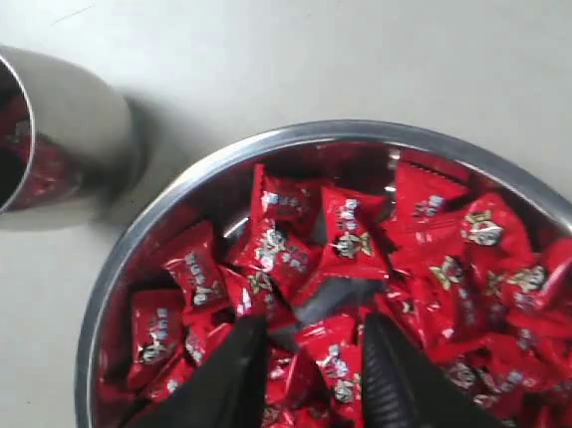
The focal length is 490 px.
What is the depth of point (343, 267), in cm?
20.3
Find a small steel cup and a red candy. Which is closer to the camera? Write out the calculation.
Small steel cup: at (70, 153), depth ≈ 17.7 cm
Red candy: at (186, 256), depth ≈ 21.1 cm
Compare the depths: 17.7 < 21.1
Closer to the camera: small steel cup
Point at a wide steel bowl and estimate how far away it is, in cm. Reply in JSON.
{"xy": [213, 189], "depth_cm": 19.9}
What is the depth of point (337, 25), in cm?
21.5
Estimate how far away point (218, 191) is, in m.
0.20
